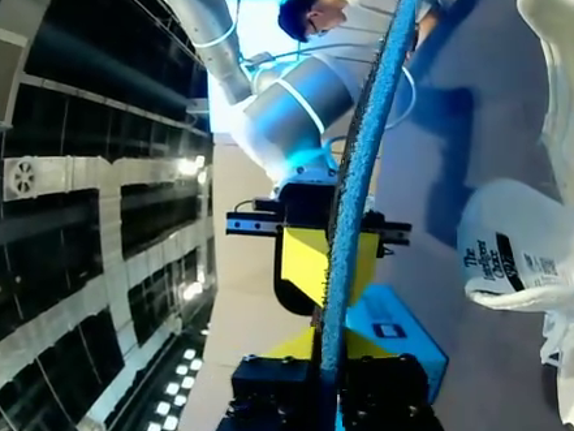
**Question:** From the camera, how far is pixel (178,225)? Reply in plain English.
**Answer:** Roughly 6.59 m.

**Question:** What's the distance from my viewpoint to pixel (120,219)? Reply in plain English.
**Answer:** It's about 4.71 m away.

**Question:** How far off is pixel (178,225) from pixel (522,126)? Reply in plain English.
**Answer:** Roughly 7.05 m in a straight line.

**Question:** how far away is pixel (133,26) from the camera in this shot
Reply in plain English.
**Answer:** Roughly 3.73 m from the viewpoint.

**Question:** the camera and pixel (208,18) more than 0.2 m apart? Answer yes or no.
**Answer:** Yes.

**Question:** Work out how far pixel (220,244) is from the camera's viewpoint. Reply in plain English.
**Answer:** 2.66 m or so.

